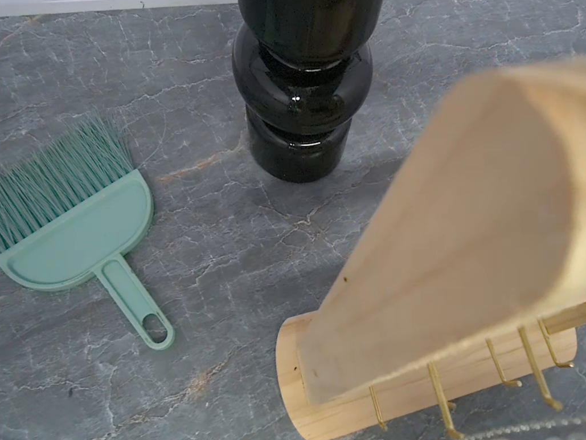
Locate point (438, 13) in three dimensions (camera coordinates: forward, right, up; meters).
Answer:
(0.467, 0.175, 0.227)

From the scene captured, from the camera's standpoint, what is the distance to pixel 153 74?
40.3 cm

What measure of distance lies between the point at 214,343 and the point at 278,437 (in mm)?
82

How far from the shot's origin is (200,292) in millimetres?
314

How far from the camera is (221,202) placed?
1.146 ft

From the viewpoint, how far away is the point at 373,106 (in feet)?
1.329

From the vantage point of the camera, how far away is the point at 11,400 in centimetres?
27.7

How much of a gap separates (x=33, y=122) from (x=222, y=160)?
6.65 inches

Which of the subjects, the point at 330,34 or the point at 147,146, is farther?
the point at 147,146

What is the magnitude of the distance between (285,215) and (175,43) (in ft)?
0.693

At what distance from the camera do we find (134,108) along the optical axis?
385mm

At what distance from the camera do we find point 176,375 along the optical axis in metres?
0.287

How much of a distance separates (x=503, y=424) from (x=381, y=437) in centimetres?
10.1

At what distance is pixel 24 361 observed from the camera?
0.945ft

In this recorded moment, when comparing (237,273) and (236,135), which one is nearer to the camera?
(237,273)

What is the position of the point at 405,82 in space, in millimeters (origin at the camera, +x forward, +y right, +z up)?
(421, 123, 137)

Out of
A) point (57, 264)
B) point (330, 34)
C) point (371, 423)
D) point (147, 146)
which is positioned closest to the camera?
point (330, 34)

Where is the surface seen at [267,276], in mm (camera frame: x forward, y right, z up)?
(323, -20, -45)

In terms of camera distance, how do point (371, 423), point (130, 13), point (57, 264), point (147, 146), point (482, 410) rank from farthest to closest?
1. point (130, 13)
2. point (147, 146)
3. point (57, 264)
4. point (482, 410)
5. point (371, 423)

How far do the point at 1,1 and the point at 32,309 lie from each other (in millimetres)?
307

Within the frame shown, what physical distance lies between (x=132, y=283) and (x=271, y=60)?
18.9 cm

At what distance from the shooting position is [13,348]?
0.955 ft

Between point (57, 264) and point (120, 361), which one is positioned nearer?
point (120, 361)
